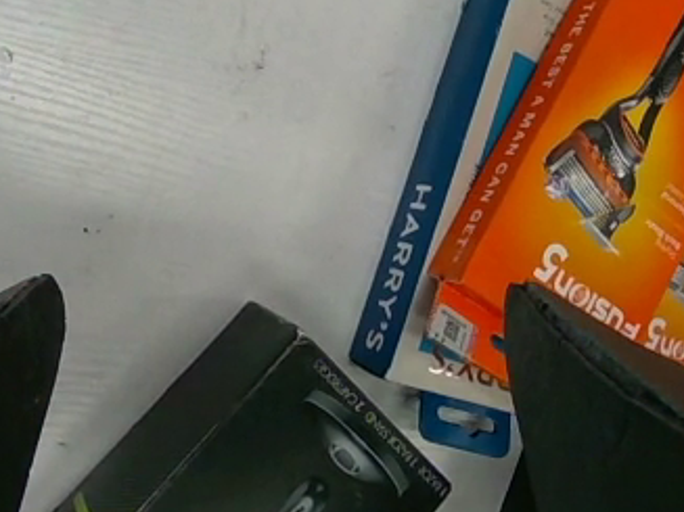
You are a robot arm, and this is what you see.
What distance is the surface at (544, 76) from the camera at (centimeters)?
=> 33.7
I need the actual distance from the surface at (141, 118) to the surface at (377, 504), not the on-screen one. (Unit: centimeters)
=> 17.2
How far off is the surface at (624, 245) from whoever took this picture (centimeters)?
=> 35.1
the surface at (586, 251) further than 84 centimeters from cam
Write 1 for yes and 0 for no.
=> 0
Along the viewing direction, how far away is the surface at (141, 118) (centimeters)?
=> 31.0
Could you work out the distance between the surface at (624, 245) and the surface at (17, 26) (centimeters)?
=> 25.6
